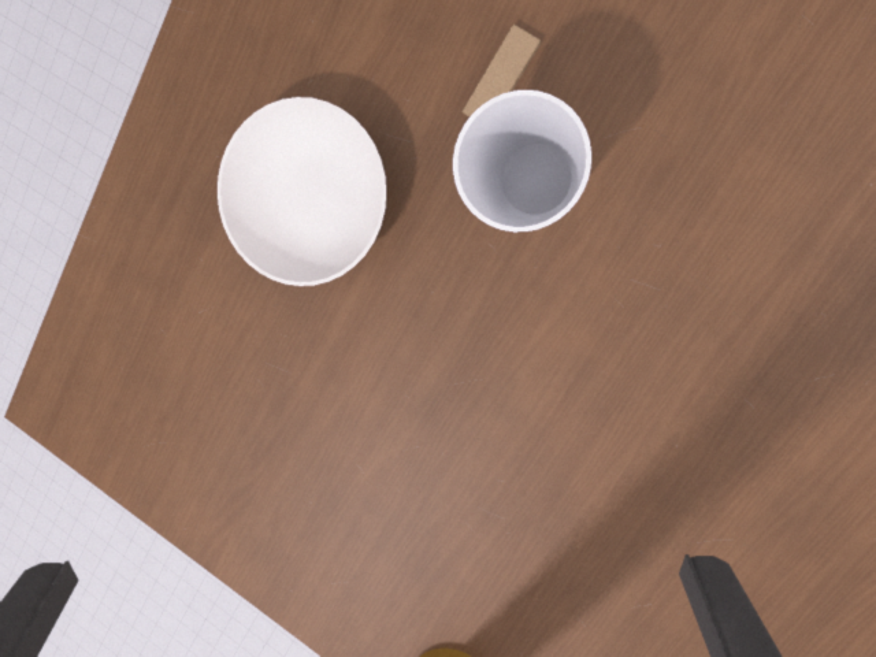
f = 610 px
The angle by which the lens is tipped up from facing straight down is 16 deg.
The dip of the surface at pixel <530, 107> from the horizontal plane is 83 deg.
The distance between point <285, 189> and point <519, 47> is 0.233 m.
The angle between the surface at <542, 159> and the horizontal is 0 deg.
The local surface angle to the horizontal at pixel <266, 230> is 41 deg.
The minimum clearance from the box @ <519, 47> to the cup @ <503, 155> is 0.025 m.
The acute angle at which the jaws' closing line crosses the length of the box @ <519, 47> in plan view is 57 deg.
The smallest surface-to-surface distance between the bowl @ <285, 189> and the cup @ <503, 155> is 0.079 m.
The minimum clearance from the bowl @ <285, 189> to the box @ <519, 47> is 0.077 m.
